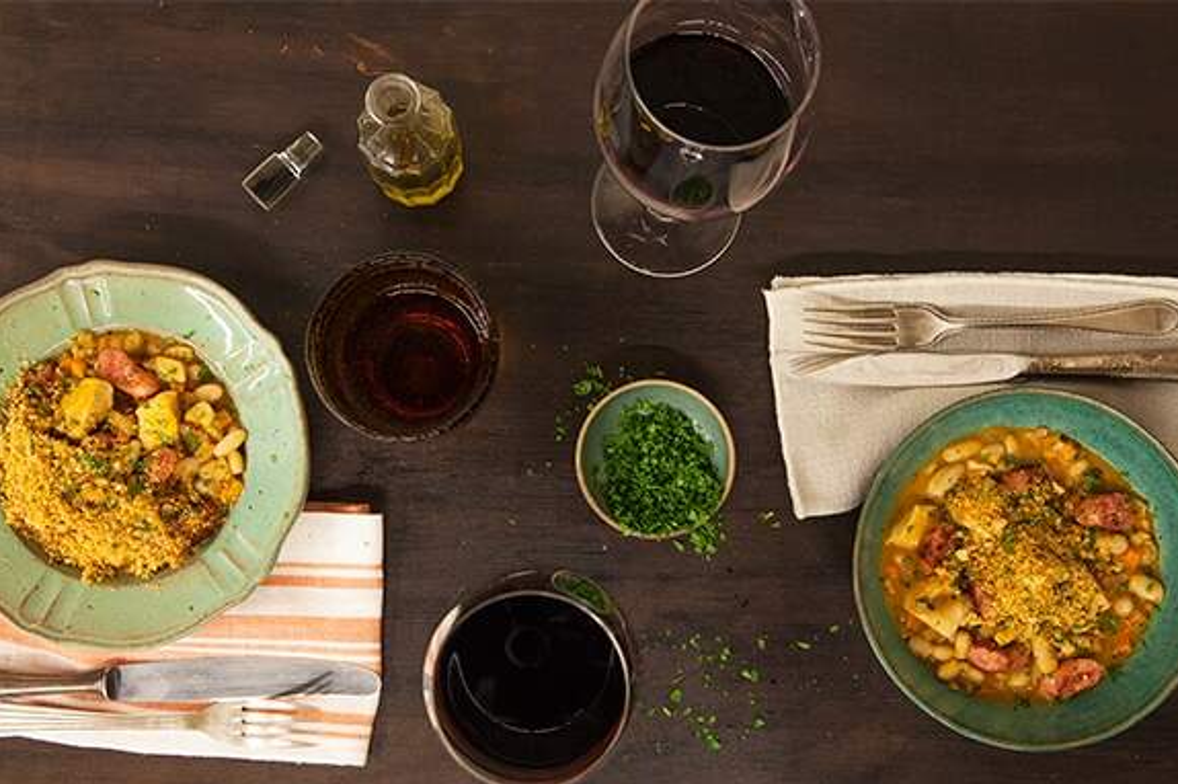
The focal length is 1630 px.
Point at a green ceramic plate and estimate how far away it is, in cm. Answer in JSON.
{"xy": [46, 335], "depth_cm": 84.2}
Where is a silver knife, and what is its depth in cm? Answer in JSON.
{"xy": [1014, 366], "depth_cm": 84.7}
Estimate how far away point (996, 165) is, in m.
0.886
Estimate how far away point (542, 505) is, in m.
0.870
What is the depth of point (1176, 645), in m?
0.829
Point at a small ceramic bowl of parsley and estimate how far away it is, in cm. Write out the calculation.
Position in the image: (657, 464)
Edges: (614, 390), (711, 553)
Size in pixels = √((711 − 614)² + (553 − 390)²) = 190 px
True size ≈ 9.9 cm
Distance from the camera = focal length × true size ÷ size in pixels = 1630 × 9.9 ÷ 190 = 84.9 cm
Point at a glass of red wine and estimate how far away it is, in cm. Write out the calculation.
Position in the image: (530, 680)
Edges: (489, 782), (573, 573)
Size in pixels = √((573 − 489)² + (782 − 573)²) = 225 px
True size ≈ 11.1 cm
Distance from the camera = focal length × true size ÷ size in pixels = 1630 × 11.1 ÷ 225 = 80.4 cm
